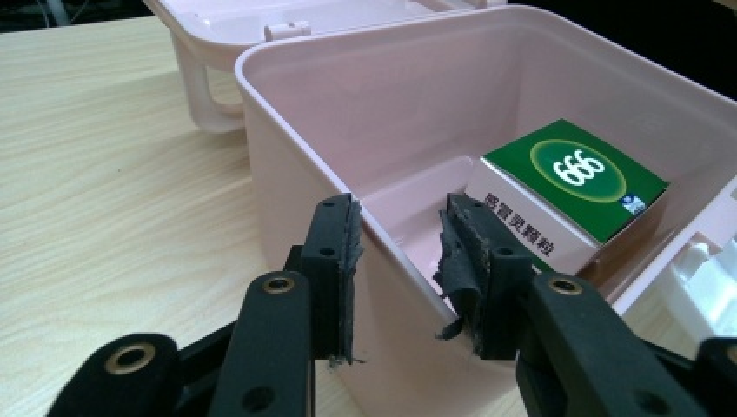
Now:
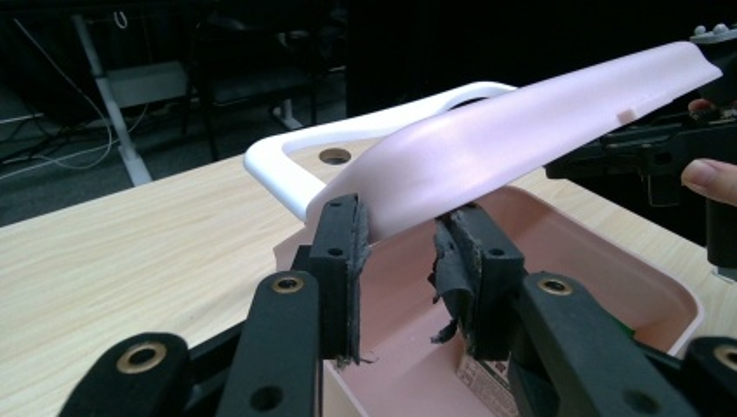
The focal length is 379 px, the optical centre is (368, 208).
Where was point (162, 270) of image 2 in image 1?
[83, 117]
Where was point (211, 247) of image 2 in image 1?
[150, 98]
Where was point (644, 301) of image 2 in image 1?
[693, 147]
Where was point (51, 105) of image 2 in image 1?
out of view
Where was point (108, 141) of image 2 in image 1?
hidden
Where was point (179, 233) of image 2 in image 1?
[109, 81]
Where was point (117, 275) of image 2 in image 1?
[19, 117]
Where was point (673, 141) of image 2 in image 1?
out of view
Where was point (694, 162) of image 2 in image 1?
out of view
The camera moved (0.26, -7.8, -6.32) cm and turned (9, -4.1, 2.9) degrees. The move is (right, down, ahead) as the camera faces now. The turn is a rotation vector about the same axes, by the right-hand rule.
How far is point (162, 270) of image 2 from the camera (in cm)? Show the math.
In image 1: (83, 117)
Lens distortion: small
Without the rotation = (83, 117) rotated by (-9, 4.1, -2.9) degrees = (126, 194)
Shift in y = 194 - 270 = -76 px
Pixels from centre = 194 - 208 = -14 px
Depth = (focal length * move down - pixels from centre * move ahead) / shift = (379 * (-7.8) - (-14) * (-6.32)) / (-76) = (-2956.2 - 88.48) / (-76) = -3044.68 / (-76) = 40.1 cm
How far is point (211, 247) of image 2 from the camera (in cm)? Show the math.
In image 1: (150, 98)
Lens distortion: small
Without the rotation = (150, 98) rotated by (-9, 4.1, -2.9) degrees = (187, 173)
Shift in y = 173 - 247 = -74 px
Pixels from centre = 173 - 208 = -35 px
Depth = (focal length * move down - pixels from centre * move ahead) / shift = (379 * (-7.8) - (-35) * (-6.32)) / (-74) = (-2956.2 - 221.2) / (-74) = -3177.4 / (-74) = 42.9 cm
